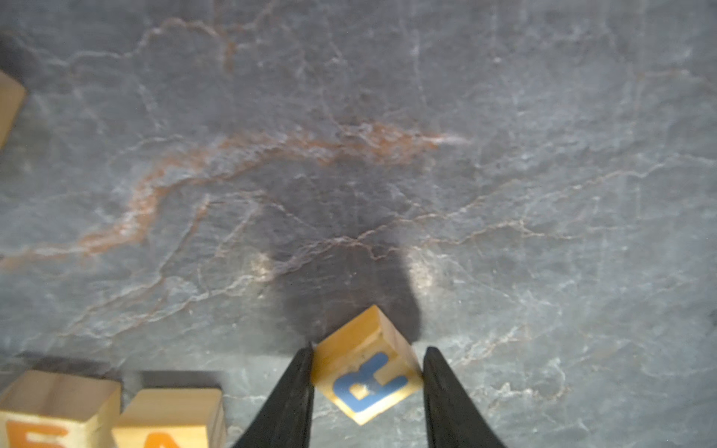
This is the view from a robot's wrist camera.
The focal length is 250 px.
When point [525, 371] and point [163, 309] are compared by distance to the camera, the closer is point [163, 309].
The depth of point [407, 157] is three inches.
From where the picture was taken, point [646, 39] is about three inches away.
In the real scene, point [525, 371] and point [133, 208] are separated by seven inches, point to point.
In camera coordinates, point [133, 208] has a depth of three inches.
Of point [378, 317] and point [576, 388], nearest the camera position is point [378, 317].
